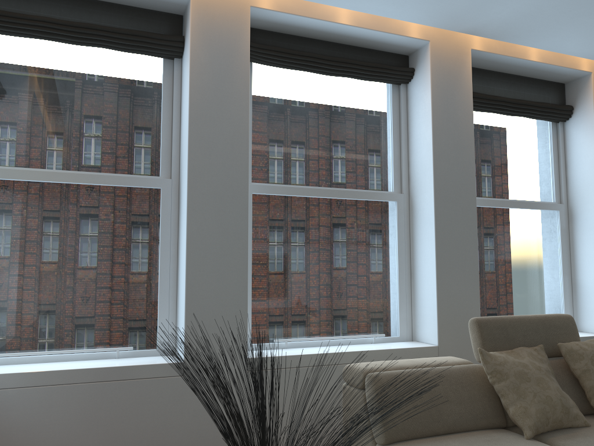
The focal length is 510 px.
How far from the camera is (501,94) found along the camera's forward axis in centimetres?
459

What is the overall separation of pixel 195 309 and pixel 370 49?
247 cm

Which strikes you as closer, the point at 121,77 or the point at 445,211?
the point at 121,77

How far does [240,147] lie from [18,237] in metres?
1.47

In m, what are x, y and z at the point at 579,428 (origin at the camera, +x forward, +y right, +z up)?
(2.70, 1.48, -1.08)

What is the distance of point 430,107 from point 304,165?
3.52 ft

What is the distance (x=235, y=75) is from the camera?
11.1 ft

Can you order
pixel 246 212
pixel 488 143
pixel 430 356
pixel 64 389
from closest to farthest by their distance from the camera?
pixel 64 389
pixel 246 212
pixel 430 356
pixel 488 143

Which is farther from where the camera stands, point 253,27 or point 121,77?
point 253,27

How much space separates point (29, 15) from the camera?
10.3 ft

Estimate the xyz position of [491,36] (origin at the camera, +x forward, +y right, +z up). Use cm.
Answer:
(391, 148, 142)

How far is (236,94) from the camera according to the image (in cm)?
338

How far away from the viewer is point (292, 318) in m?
3.73

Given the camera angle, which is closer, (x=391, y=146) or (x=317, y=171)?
(x=317, y=171)

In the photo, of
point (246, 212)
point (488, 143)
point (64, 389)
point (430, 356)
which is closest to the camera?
point (64, 389)

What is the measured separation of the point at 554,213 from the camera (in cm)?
476

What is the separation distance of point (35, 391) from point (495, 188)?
385 cm

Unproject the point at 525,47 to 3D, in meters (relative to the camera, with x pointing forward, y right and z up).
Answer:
(4.36, 1.94, 1.49)

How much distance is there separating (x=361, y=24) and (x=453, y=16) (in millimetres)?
644

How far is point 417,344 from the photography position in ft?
12.7

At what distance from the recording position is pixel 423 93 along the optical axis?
4046 millimetres

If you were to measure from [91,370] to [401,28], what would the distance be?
3185 mm

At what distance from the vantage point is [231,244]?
3.27 meters
